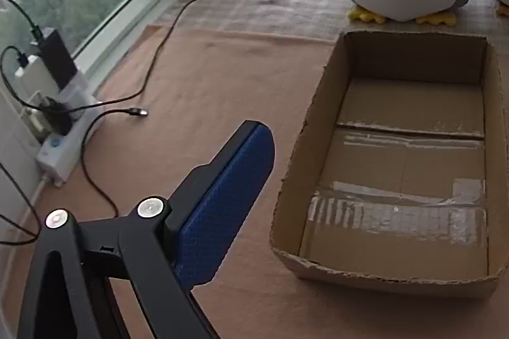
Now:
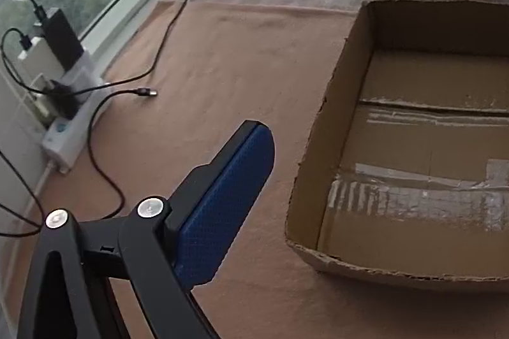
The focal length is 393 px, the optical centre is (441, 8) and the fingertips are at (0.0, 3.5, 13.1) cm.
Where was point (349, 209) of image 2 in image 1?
[327, 223]
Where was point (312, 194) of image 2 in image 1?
[295, 208]
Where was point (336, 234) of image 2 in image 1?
[316, 244]
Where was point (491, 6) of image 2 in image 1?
[459, 38]
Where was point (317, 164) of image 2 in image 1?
[299, 182]
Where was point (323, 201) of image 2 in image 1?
[304, 215]
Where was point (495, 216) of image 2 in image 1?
[461, 230]
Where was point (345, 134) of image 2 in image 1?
[324, 155]
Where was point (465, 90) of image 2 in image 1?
[434, 115]
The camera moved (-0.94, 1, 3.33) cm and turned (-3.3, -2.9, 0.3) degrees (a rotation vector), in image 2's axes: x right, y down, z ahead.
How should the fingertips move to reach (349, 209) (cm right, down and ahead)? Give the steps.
In image 1: (327, 223)
Lens distortion: too large to triangulate
Depth ≈ 27.2 cm
Right of the camera ≈ -7.2 cm
Down from the camera ≈ 15.7 cm
Offset = (right, down, depth) - fingertips = (-7.2, 15.7, 27.2) - (0.0, 3.5, 13.1) = (-7.2, 12.2, 14.1) cm
Between the fingers? no
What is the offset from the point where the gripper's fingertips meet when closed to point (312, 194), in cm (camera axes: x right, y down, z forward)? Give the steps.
In image 1: (295, 208)
Lens distortion: too large to triangulate
Depth ≈ 25.0 cm
Right of the camera ≈ -9.3 cm
Down from the camera ≈ 13.4 cm
Offset = (right, down, depth) - fingertips = (-9.3, 13.4, 25.0) - (0.0, 3.5, 13.1) = (-9.3, 9.9, 11.9) cm
Between the fingers? no
